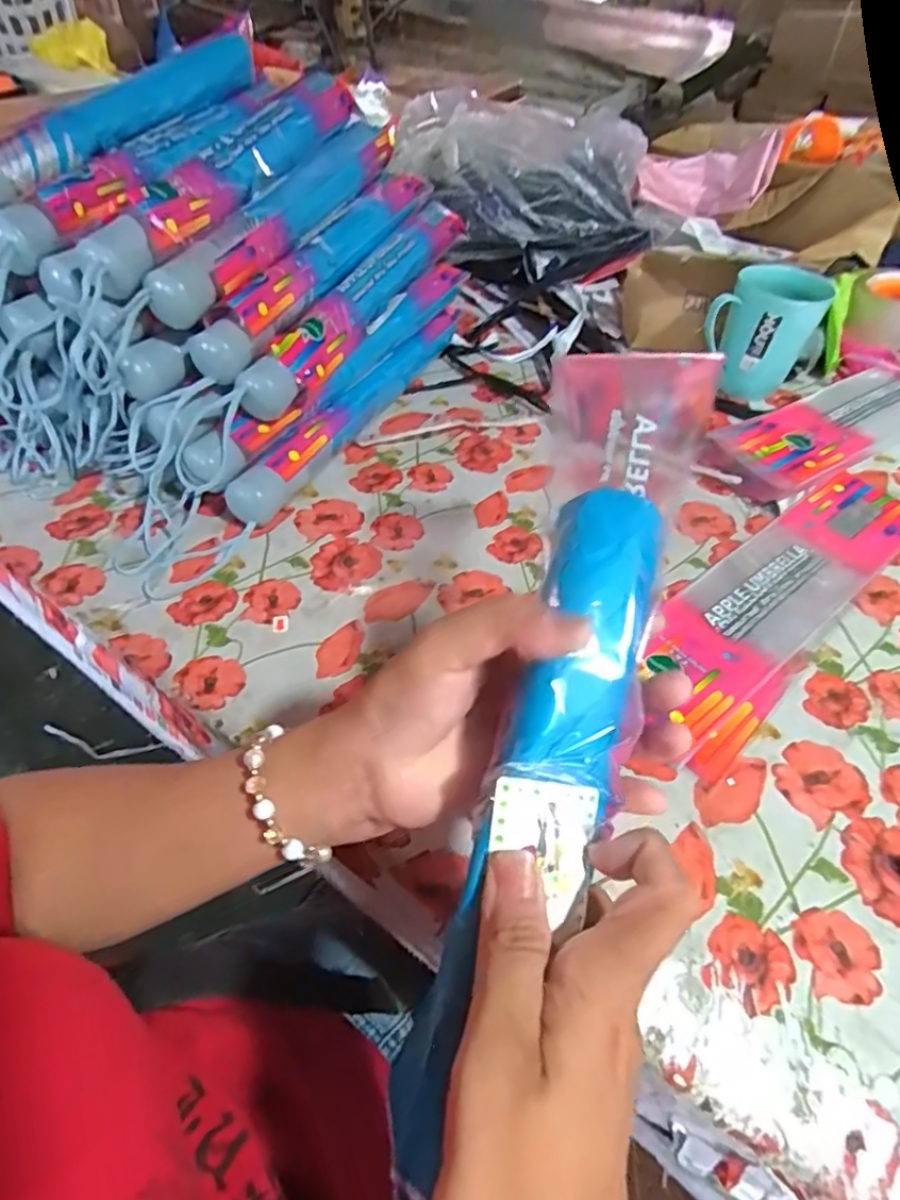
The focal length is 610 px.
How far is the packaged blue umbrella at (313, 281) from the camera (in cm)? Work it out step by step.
Edges: (198, 372), (408, 177)
Actual span ≈ 24.6 cm
Span in the image = √((408 - 198)² + (372 - 177)²) = 287 px
Depth = focal length · actual span / span in the image = 610 · 24.6 / 287 = 52.3 cm
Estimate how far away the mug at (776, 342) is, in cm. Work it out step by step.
Edges: (796, 266), (718, 395)
Actual span ≈ 14.2 cm
Span in the image = √((796 - 718)² + (395 - 266)²) = 151 px
Depth = focal length · actual span / span in the image = 610 · 14.2 / 151 = 57.4 cm
